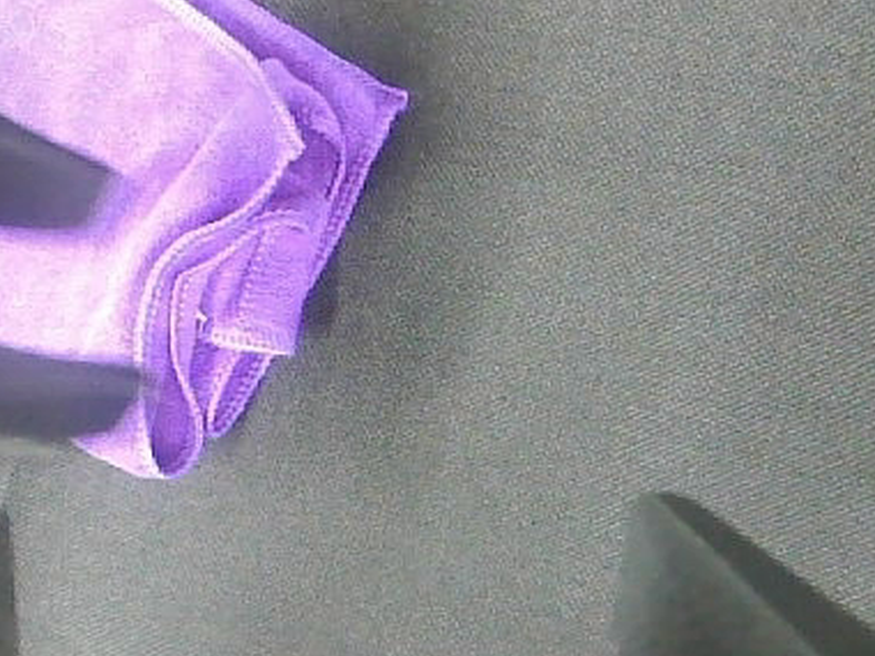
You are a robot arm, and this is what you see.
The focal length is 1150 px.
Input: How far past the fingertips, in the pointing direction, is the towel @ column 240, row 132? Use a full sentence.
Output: The gripper's remaining advance to be level with the towel @ column 240, row 132 is 257 millimeters.
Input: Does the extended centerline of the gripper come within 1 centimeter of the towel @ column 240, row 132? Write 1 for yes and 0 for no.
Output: 0
